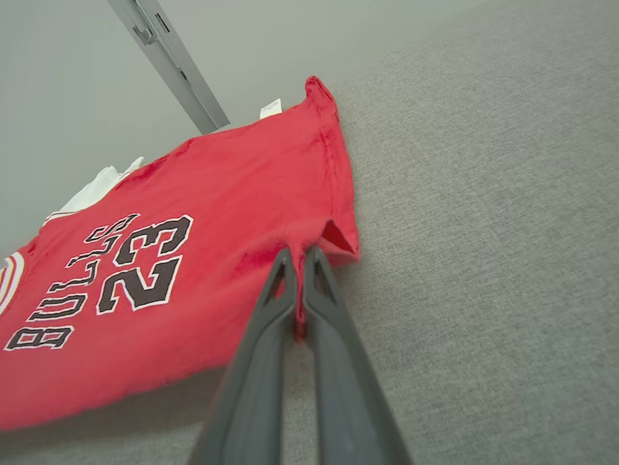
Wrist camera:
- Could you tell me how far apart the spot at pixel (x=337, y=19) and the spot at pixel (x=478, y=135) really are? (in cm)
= 54.0
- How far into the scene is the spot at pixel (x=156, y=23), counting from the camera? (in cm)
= 57.4
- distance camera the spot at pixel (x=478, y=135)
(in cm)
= 22.1
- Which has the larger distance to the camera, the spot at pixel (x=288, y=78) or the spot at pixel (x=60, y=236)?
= spot at pixel (x=288, y=78)
